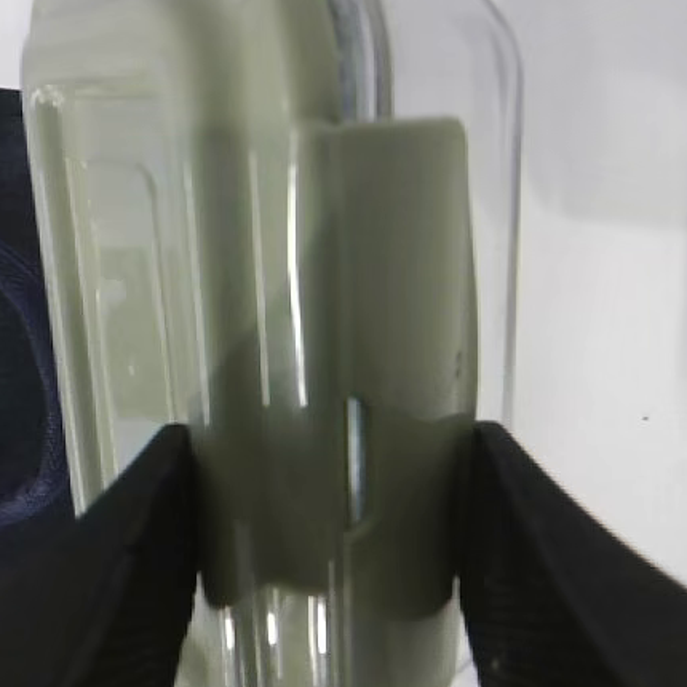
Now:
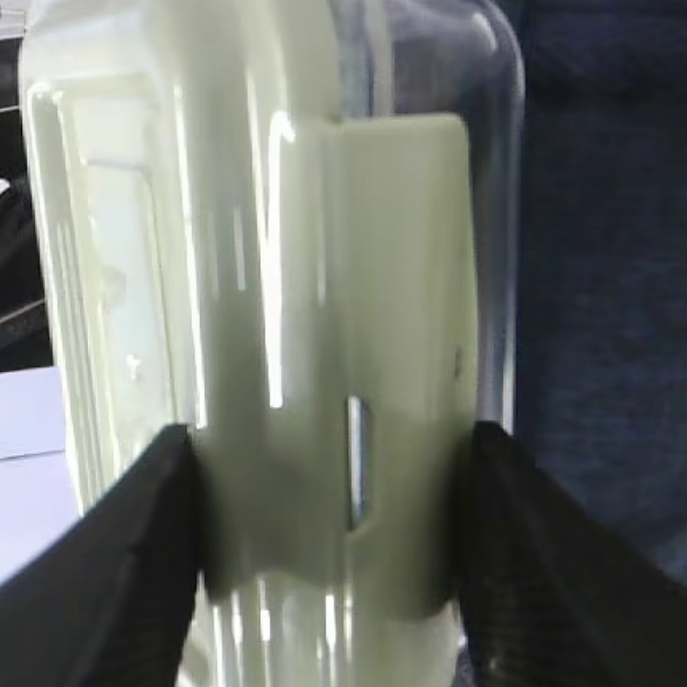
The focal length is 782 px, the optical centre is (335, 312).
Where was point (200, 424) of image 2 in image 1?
moved
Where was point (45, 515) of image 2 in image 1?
out of view
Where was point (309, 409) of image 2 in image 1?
moved
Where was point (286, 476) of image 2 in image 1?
moved
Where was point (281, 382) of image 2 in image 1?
moved
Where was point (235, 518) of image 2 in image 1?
moved
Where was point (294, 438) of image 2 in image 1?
moved
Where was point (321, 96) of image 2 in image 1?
moved
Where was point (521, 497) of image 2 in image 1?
on the gripper
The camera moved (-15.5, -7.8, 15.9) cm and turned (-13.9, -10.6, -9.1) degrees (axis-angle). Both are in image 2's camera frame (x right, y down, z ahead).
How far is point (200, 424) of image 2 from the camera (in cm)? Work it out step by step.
In image 1: it moved, so can't triangulate
Depth ~ 10.5 cm
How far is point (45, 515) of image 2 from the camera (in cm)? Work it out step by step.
In image 1: out of view, so can't triangulate
Depth ~ 140.6 cm
